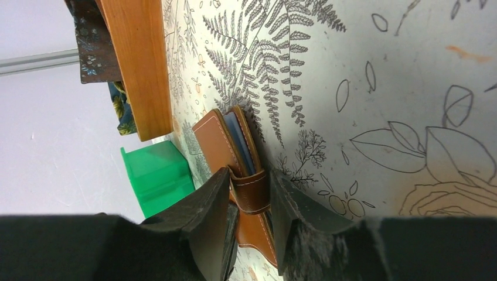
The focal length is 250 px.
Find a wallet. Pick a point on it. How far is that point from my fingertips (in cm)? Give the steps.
Where the fingertips would meet: pixel (249, 174), depth ≈ 14.9 cm
Wallet: pixel (221, 131), depth ≈ 15.6 cm
Forward = object depth − fingertip depth = 15.6 − 14.9 = 0.7 cm
Right of the fingertips ≈ -1.7 cm
Down from the fingertips ≈ -2.6 cm
Distance = √(forward² + right² + down²) = √(0.7² + (-1.7)² + (-2.6)²) = 3.2 cm
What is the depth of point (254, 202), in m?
0.154
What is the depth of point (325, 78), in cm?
9.4
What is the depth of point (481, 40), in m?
0.054
